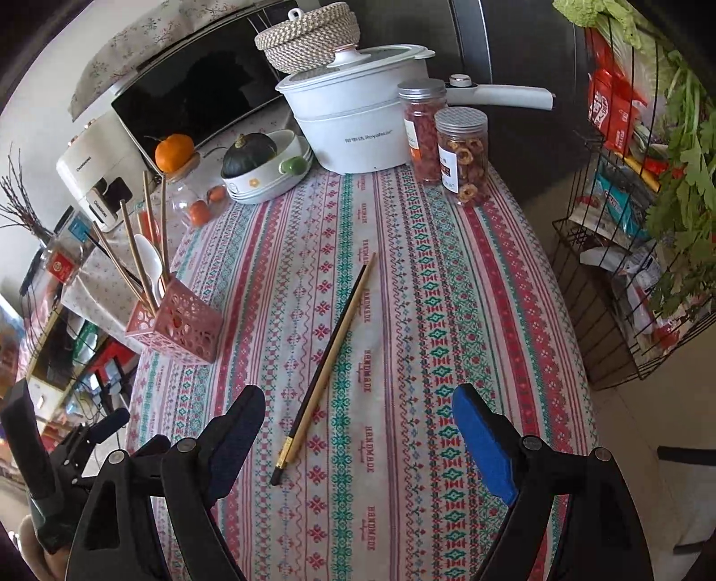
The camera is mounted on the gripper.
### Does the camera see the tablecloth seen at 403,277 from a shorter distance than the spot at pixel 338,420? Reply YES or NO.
NO

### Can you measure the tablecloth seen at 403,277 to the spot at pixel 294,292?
13 cm

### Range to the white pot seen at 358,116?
29 cm

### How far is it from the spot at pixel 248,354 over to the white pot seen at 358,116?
32 cm

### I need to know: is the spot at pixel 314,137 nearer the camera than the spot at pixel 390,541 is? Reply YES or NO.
NO

